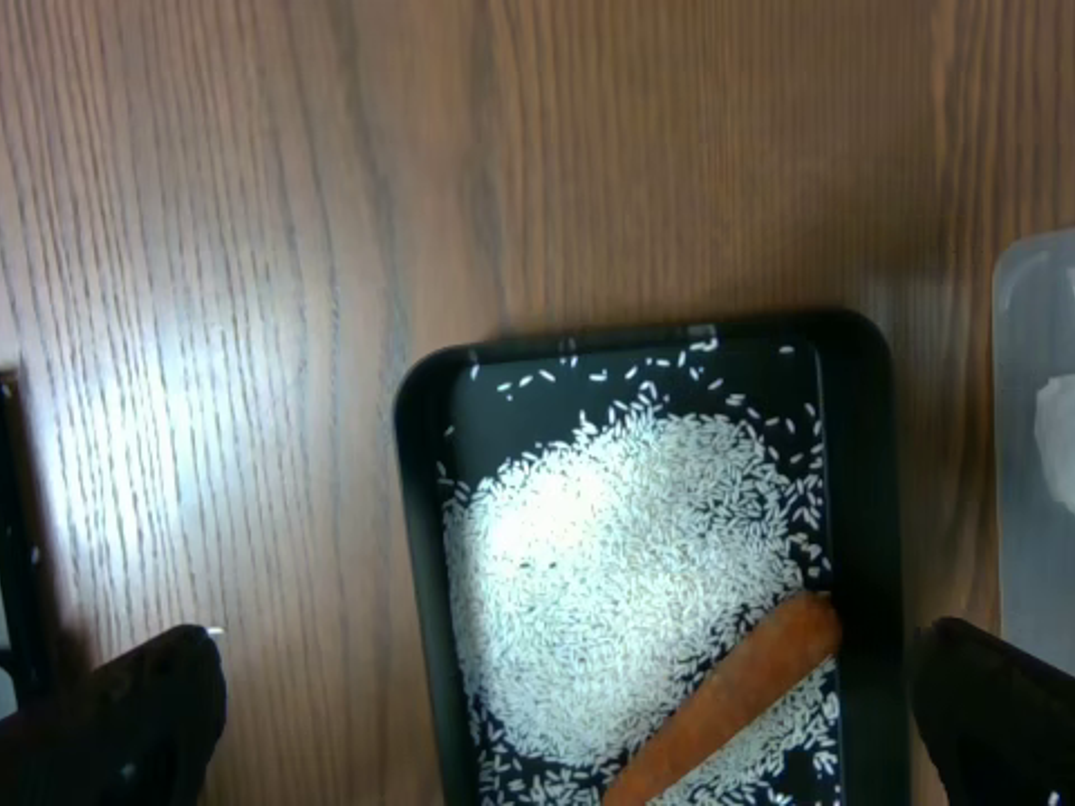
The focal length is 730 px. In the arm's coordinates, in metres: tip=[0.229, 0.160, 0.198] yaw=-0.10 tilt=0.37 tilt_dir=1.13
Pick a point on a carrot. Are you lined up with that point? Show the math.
Carrot: at (791, 639)
Spot straight below the gripper: (492, 434)
Gap right in the picture ≈ 0.123 m
Gap up in the picture ≈ -0.083 m
Picture right, in the arm's axes = (cos(yaw), sin(yaw)) = (cos(-0.10), sin(-0.10)) = (0.995, -0.100)
Picture up, in the arm's axes = (-sin(yaw), cos(yaw)) = (0.100, 0.995)
Move = gap right × picture right + gap up × picture up = 0.123 × (0.995, -0.100) + (-0.083) × (0.100, 0.995) = (0.114, -0.095) m
Goal = tip + move = (0.229, 0.160) + (0.114, -0.095) = (0.343, 0.065) m
Length of the move = √(0.114² + (-0.095)²) = 0.148 m
Lined up (within 0.02 m)? 0.148 ≥ 0.02, so no
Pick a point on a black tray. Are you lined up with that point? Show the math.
Black tray: at (840, 354)
Spot straight below the gripper: (492, 434)
Gap right in the picture ≈ 0.142 m
Gap up in the picture ≈ 0.034 m
Picture right, in the arm's axes = (cos(yaw), sin(yaw)) = (cos(-0.10), sin(-0.10)) = (0.995, -0.100)
Picture up, in the arm's axes = (-sin(yaw), cos(yaw)) = (0.100, 0.995)
Move = gap right × picture right + gap up × picture up = 0.142 × (0.995, -0.100) + 0.034 × (0.100, 0.995) = (0.145, 0.020) m
Goal = tip + move = (0.229, 0.160) + (0.145, 0.020) = (0.374, 0.180) m
Length of the move = √(0.145² + 0.020²) = 0.146 m
Lined up (within 0.02 m)? 0.146 ≥ 0.02, so no
